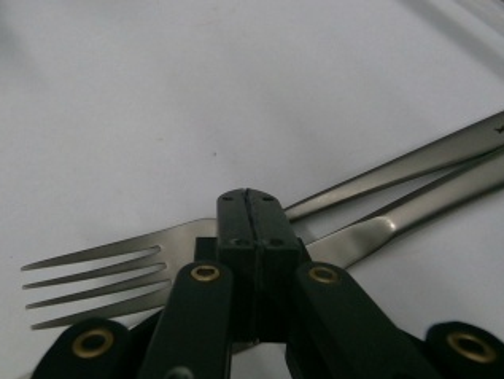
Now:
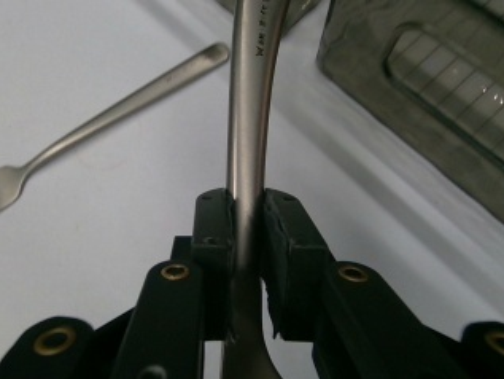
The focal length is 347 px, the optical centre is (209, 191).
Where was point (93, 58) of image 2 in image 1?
[349, 77]
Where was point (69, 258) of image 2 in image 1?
out of view
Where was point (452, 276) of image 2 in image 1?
out of view
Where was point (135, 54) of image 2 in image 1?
[421, 83]
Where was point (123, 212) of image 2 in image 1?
hidden
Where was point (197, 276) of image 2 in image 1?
on the gripper
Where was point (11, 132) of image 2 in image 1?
[218, 166]
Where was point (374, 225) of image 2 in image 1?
out of view
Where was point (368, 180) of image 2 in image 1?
out of view
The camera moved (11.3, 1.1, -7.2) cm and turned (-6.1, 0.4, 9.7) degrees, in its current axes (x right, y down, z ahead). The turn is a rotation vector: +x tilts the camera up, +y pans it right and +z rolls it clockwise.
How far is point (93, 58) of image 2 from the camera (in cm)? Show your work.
Match in image 1: (349, 77)
Lens distortion: small
Without the rotation = (349, 77) rotated by (6.1, -0.4, -9.7) degrees = (327, 12)
Disparity in x = 327 − 93 = 234 px
Pixels from centre = 327 − 209 = 118 px
Depth = (focal length × move right − pixels from centre × move ahead) ÷ disparity = (347 × 11.3 − 118 × (-7.2)) ÷ 234 = (3921.1 − (-849.6)) ÷ 234 = 4770.7 ÷ 234 = 20.4 cm
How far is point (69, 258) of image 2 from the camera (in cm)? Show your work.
Match in image 1: out of view, so can't triangulate
Depth ≈ 17.4 cm
